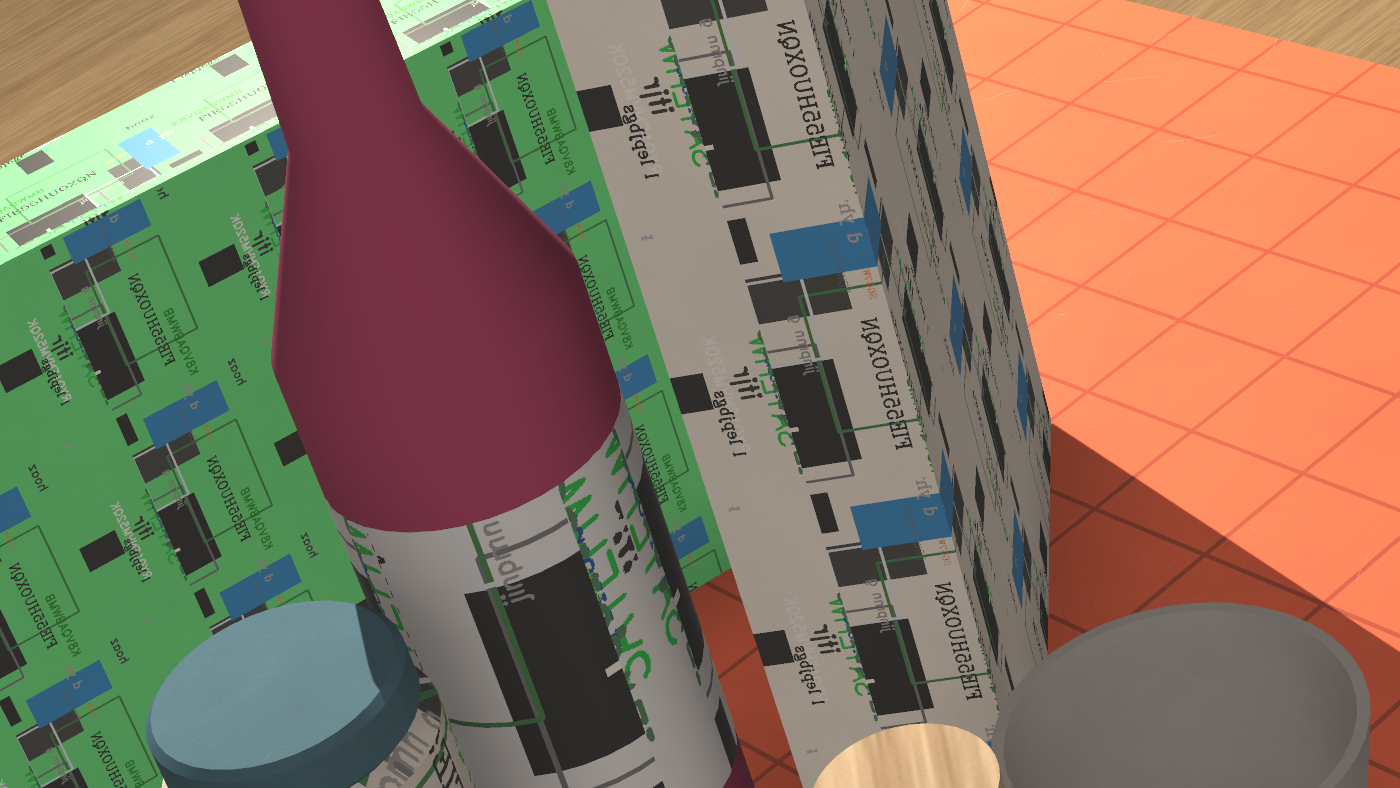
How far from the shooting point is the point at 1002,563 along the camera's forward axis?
2.636ft

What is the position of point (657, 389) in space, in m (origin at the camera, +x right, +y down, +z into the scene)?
(-0.012, -0.001, 0.894)

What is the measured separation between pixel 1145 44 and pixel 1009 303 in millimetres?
264

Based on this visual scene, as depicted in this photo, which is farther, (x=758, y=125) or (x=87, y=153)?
(x=87, y=153)

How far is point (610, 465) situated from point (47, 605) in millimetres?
179

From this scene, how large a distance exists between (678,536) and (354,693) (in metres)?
0.233

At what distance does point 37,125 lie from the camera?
139.72 inches

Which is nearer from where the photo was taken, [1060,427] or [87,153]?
[87,153]

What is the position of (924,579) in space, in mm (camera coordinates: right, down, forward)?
(53, 44, 738)

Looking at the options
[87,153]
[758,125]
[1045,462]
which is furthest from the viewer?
[1045,462]

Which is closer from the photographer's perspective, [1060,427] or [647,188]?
[647,188]

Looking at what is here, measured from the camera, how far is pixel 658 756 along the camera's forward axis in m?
0.766

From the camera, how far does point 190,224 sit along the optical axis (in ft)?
2.623

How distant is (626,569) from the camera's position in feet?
2.437

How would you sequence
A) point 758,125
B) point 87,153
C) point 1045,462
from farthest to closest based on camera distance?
point 1045,462 > point 87,153 > point 758,125

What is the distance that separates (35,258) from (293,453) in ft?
0.317

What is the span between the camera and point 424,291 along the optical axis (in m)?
0.694

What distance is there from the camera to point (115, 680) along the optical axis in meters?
0.838

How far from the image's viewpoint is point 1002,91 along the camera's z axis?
44.55 inches

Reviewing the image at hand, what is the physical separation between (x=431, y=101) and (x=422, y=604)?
155 mm

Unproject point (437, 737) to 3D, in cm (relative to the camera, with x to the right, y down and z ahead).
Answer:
(-6.0, 7.9, 71.0)

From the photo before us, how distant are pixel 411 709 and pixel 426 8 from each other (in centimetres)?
22.0

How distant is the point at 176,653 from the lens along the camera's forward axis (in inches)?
33.26
